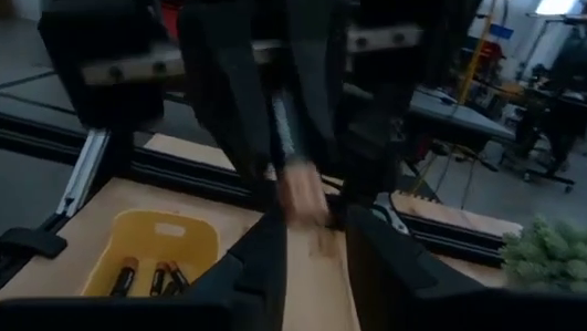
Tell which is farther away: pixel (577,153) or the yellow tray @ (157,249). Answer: Comparing the yellow tray @ (157,249) and pixel (577,153), the more distant object is pixel (577,153).
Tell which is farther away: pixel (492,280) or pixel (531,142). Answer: Comparing pixel (531,142) and pixel (492,280), the more distant object is pixel (531,142).
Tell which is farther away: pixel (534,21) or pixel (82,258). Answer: Comparing pixel (82,258) and pixel (534,21), the more distant object is pixel (534,21).
